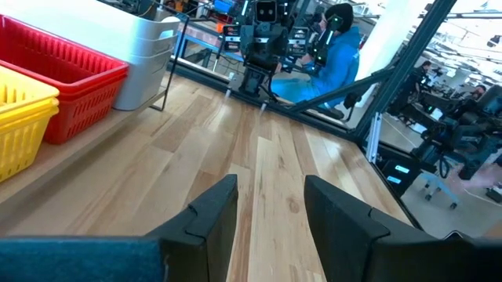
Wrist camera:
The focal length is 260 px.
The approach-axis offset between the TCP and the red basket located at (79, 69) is twenty-four centimetres.
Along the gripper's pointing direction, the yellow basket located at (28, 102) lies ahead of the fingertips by eight centimetres.
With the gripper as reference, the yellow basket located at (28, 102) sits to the left.
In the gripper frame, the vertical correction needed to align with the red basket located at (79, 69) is three centimetres up.
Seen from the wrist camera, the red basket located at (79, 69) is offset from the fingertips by twenty-four centimetres left.
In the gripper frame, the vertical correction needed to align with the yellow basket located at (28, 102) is two centimetres up.
